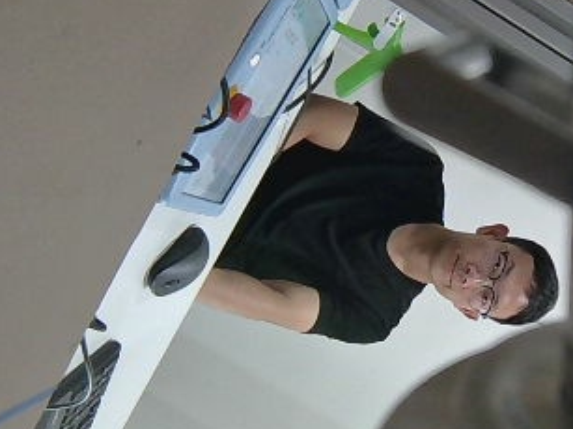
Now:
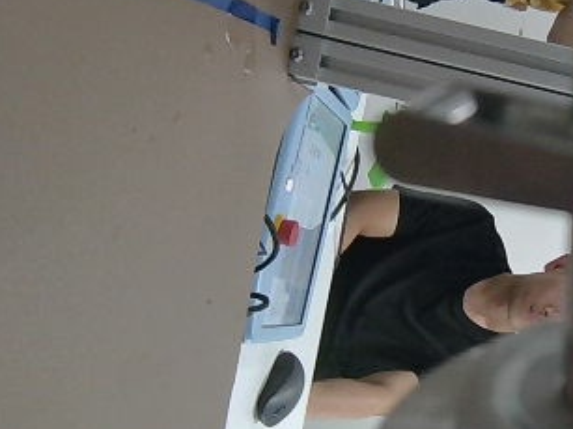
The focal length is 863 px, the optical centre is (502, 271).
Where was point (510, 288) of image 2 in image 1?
[438, 239]
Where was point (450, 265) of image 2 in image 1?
[387, 199]
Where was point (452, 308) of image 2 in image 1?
[376, 242]
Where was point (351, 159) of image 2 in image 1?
[324, 59]
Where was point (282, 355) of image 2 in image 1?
[192, 229]
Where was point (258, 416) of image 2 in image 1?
[148, 281]
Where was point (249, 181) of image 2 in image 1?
[218, 35]
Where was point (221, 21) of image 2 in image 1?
out of view
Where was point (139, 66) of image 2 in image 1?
out of view
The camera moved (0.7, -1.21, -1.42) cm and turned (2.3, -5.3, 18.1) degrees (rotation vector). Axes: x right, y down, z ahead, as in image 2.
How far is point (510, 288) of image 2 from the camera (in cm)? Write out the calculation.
Match in image 1: (438, 239)
Lens distortion: small
With the camera's turn undone = (438, 239) rotated by (-2.3, 5.3, -18.1) degrees = (515, 282)
Parallax in y = 282 - 288 = -6 px, too small to triangulate
Estimated depth ≈ 174.8 cm
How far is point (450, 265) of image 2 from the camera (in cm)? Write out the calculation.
Match in image 1: (387, 199)
Lens distortion: small
With the camera's turn undone = (387, 199) rotated by (-2.3, 5.3, -18.1) degrees = (455, 260)
Parallax in x = 455 - 450 = 5 px, too small to triangulate
Estimated depth ≈ 177.1 cm
